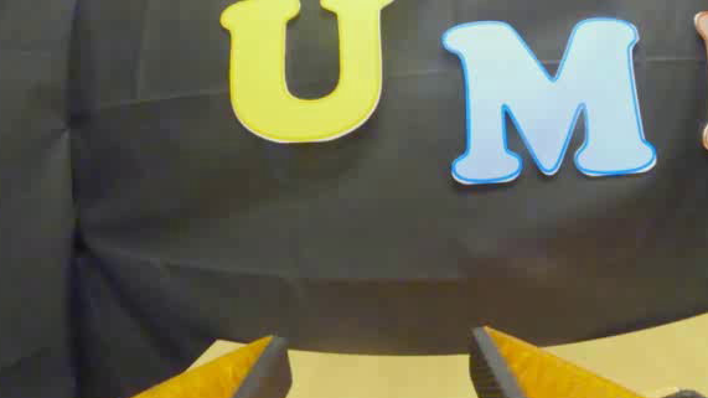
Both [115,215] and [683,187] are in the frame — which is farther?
[115,215]

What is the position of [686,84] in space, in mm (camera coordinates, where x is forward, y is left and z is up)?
(583, -699, 250)

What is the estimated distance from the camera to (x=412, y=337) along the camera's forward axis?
30.43 inches

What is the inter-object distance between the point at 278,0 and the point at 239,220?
21.68 inches

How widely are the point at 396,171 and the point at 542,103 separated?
31.6 centimetres

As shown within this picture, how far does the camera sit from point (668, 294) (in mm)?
651

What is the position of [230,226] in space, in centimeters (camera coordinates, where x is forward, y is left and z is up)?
(82.0, 26.5, -7.0)

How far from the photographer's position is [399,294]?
0.77m

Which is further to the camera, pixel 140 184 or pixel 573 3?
pixel 140 184

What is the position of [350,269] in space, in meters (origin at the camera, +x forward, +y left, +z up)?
(0.782, 0.008, -0.161)

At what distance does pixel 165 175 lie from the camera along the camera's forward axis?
843 millimetres

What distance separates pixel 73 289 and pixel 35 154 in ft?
1.35

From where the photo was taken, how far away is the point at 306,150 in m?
0.78

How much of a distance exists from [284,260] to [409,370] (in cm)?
35.2

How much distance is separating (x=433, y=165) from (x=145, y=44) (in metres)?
0.78

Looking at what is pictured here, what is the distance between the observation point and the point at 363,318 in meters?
0.79

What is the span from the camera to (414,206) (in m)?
0.74

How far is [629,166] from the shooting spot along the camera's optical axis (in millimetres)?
633

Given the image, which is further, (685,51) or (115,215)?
(115,215)

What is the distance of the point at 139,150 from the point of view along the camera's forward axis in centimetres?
85.0

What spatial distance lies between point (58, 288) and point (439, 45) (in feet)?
3.67
